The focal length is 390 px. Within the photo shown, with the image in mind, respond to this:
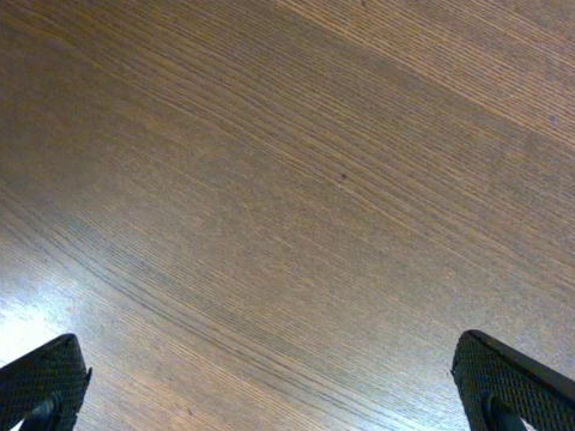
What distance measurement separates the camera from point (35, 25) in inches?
12.31

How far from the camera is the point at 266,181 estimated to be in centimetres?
30.7

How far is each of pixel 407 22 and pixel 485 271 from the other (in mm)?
194

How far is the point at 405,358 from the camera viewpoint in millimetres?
310

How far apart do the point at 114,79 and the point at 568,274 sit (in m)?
0.382

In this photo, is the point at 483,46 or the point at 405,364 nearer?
the point at 483,46

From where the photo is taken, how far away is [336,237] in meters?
0.306

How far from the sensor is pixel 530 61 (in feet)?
0.923

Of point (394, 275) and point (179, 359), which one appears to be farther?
point (179, 359)

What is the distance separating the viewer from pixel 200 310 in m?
0.322

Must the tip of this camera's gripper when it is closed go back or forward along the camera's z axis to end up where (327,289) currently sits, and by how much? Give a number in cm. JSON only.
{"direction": "forward", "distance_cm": 21.5}

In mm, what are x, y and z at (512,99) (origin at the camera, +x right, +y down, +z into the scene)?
(162, -83, 285)

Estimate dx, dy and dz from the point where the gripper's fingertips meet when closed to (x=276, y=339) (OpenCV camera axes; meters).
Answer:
(-0.005, 0.068, 0.224)

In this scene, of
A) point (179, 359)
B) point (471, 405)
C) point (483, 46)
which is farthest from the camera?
point (179, 359)

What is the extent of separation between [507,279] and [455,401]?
105 millimetres

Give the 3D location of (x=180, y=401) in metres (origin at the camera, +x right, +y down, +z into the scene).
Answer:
(-0.093, 0.162, 0.333)

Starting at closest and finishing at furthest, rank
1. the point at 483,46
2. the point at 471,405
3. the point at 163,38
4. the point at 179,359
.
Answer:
the point at 471,405
the point at 483,46
the point at 163,38
the point at 179,359

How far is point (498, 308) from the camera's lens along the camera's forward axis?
299mm

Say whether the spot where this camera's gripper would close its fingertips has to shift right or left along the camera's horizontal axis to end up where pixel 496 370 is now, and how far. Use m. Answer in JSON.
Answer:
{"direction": "right", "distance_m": 0.047}

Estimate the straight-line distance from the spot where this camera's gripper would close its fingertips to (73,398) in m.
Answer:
0.047

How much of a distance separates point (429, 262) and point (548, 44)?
0.577 ft

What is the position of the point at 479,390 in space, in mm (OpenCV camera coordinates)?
(42, 39, 87)

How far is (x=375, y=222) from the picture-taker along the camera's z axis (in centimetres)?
30.2

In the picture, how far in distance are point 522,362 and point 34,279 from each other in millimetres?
374

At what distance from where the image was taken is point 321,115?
298 mm

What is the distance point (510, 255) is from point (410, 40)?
0.177 metres

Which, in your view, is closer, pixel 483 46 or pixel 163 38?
pixel 483 46
